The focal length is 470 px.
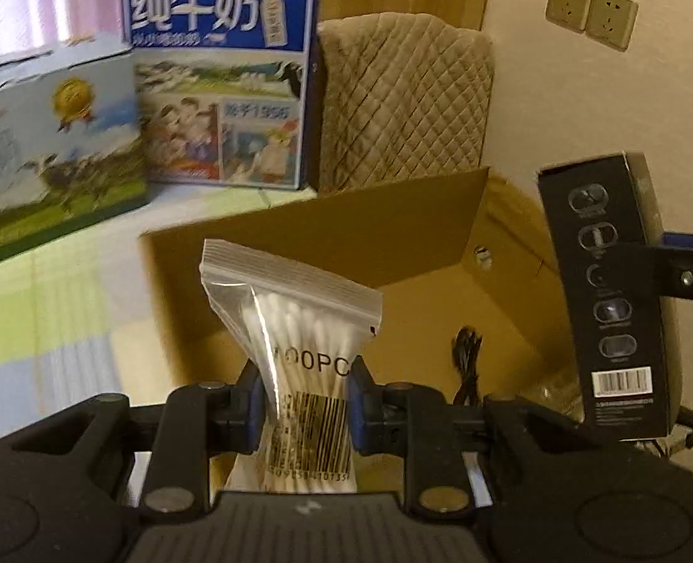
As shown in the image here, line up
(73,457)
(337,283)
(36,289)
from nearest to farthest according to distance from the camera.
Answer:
(73,457) → (337,283) → (36,289)

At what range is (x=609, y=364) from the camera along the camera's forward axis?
0.583 ft

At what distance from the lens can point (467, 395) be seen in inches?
15.57

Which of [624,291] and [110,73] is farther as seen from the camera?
[110,73]

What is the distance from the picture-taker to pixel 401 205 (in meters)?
0.419

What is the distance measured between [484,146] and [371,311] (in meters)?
0.875

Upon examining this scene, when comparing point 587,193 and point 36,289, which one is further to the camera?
point 36,289

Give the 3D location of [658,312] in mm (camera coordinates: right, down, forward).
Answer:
(127, 14, 159)

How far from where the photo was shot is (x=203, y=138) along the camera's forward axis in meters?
0.539

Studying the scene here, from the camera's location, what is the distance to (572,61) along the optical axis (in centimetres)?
69.2

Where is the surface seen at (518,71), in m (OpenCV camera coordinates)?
(0.335, -0.392, 0.790)

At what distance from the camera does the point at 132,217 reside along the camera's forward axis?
52.1cm

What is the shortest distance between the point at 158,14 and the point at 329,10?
0.923ft

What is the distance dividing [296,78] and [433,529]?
515mm

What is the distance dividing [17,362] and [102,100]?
278mm

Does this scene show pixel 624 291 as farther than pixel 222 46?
No

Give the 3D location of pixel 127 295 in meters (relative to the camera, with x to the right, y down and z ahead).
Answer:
(-0.218, 0.016, 0.433)

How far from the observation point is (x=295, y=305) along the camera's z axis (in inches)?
5.62

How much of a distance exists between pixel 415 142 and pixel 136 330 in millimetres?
587

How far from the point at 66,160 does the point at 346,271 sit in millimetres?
320

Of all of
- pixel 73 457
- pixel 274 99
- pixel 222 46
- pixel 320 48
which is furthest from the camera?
pixel 320 48

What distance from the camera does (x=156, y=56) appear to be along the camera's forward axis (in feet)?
1.513

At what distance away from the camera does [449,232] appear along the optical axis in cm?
48.1
